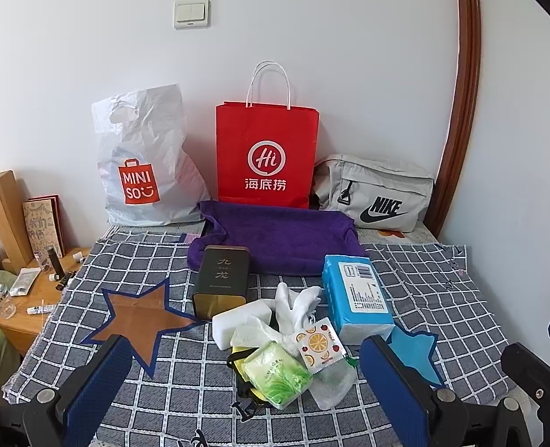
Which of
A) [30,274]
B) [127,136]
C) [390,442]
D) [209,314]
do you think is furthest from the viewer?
[30,274]

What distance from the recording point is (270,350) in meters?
0.304

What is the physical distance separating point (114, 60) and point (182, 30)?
0.637 ft

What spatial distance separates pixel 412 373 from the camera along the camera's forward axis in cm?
7.5

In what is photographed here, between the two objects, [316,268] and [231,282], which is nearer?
[231,282]

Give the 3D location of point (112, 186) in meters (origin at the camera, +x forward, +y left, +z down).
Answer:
(0.536, 0.361, -0.094)

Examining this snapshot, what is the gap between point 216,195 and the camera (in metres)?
0.757

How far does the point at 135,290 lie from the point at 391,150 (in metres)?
0.769

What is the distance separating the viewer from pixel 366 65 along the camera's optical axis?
629 mm

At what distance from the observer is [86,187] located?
69.4cm

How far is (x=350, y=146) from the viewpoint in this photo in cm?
74.4

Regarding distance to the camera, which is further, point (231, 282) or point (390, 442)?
point (231, 282)

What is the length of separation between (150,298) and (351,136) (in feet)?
2.133

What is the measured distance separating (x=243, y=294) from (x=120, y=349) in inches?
11.65

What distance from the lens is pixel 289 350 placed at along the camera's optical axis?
317 millimetres

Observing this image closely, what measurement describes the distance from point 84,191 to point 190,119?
1.337 ft

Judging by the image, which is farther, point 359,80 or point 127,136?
point 359,80

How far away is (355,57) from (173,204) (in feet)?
1.986

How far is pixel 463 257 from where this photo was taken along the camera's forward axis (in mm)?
658

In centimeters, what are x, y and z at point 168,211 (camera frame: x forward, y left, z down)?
(58.0, 23.6, -3.2)

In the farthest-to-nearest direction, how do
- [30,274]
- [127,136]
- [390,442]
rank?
[30,274] > [127,136] > [390,442]

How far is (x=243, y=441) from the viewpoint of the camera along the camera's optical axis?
0.784ft

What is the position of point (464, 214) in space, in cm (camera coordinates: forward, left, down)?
(73.1, -61.7, -5.2)
